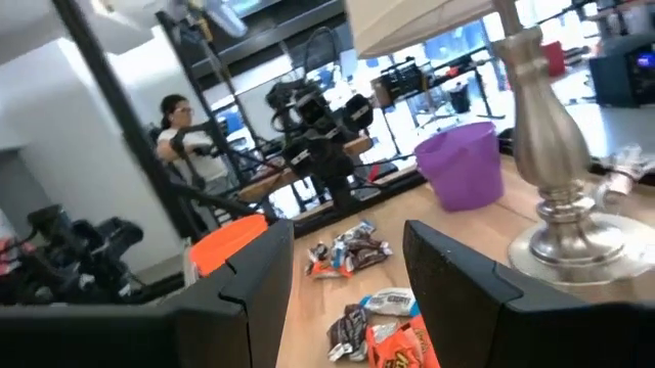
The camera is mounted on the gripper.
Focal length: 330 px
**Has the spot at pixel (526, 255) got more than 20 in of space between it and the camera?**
no

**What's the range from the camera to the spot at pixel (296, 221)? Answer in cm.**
83.3 cm

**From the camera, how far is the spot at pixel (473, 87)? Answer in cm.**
442.4 cm

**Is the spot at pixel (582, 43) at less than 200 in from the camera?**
yes

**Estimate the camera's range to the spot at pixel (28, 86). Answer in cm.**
364.1 cm

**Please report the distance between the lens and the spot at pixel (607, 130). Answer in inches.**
103.8 in

